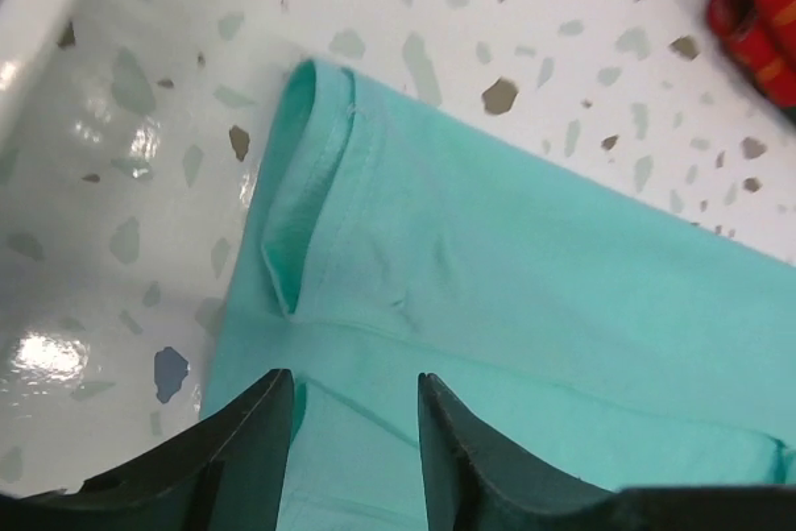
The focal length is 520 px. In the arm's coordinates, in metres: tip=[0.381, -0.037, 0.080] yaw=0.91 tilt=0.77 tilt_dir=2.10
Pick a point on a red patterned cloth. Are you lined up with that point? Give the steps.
Red patterned cloth: pixel (750, 9)
Going straight down, the gripper lands at: (303, 335)
Gap right in the picture ≈ 0.216 m
Gap up in the picture ≈ 0.152 m
Picture right, in the arm's axes = (cos(yaw), sin(yaw)) = (cos(0.91), sin(0.91)) = (0.614, 0.790)
Picture up, in the arm's axes = (-sin(yaw), cos(yaw)) = (-0.790, 0.614)
Move = gap right × picture right + gap up × picture up = 0.216 × (0.614, 0.790) + 0.152 × (-0.790, 0.614) = (0.013, 0.264) m
New position = tip + move = (0.381, -0.037) + (0.013, 0.264) = (0.394, 0.227) m
Length of the move = √(0.013² + 0.264²) = 0.264 m
Lined up (within 0.02 m)? 0.264 ≥ 0.02, so no
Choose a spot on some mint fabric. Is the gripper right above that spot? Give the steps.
Mint fabric: pixel (616, 336)
Going straight down, the gripper lands at: (303, 335)
Gap right in the picture ≈ 0.169 m
Gap up in the picture ≈ -0.012 m
Picture right, in the arm's axes = (cos(yaw), sin(yaw)) = (cos(0.91), sin(0.91)) = (0.614, 0.790)
Picture up, in the arm's axes = (-sin(yaw), cos(yaw)) = (-0.790, 0.614)
Move = gap right × picture right + gap up × picture up = 0.169 × (0.614, 0.790) + (-0.012) × (-0.790, 0.614) = (0.113, 0.126) m
New position = tip + move = (0.381, -0.037) + (0.113, 0.126) = (0.494, 0.089) m
Length of the move = √(0.113² + 0.126²) = 0.169 m
Lined up (within 0.02 m)? 0.169 ≥ 0.02, so no
